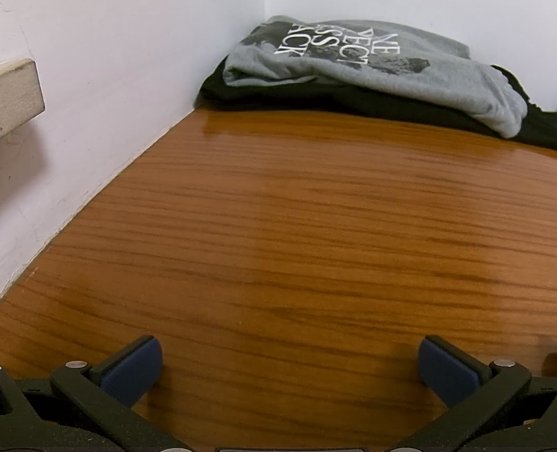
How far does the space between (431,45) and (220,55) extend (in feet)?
1.041

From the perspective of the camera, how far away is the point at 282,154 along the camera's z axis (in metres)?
0.315

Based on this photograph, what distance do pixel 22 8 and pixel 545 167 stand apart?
42.5 centimetres

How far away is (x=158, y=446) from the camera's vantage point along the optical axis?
6.3 centimetres

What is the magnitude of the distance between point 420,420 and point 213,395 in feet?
0.259

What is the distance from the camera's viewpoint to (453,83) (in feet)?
1.182

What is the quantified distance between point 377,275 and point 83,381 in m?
0.148

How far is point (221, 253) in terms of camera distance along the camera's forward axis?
21.4 cm

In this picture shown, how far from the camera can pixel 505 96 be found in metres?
0.342

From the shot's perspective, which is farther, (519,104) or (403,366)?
(519,104)

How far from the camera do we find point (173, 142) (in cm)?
35.3

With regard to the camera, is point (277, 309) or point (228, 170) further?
point (228, 170)

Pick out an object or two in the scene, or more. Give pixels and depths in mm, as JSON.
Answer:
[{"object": "glossy reddish-brown wooden tabletop", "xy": [335, 230], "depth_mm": 227}]

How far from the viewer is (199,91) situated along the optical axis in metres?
0.435

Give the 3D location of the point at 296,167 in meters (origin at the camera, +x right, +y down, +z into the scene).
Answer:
(0.014, -0.044, 0.296)

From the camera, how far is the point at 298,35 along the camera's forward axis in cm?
50.3

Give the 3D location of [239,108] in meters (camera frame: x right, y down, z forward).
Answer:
(-0.043, -0.128, 0.414)

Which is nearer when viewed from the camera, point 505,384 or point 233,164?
point 505,384
